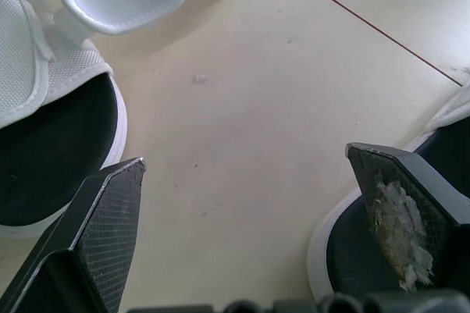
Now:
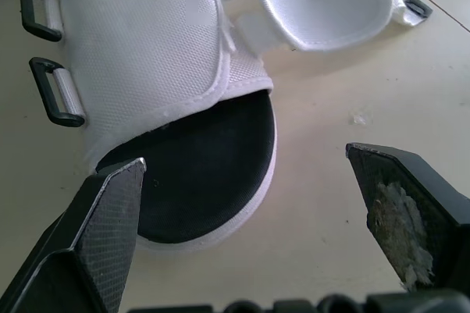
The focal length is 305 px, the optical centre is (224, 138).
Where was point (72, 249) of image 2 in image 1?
on the gripper
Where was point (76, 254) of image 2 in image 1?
on the gripper
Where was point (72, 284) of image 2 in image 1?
on the gripper
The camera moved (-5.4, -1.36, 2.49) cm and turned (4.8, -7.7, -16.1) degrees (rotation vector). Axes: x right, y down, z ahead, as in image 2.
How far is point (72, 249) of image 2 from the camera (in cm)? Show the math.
Match in image 1: it moves with the camera, so can't triangulate
Estimated depth ~ 5.7 cm
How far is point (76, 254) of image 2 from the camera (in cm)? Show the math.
Match in image 1: it moves with the camera, so can't triangulate
Estimated depth ~ 5.8 cm
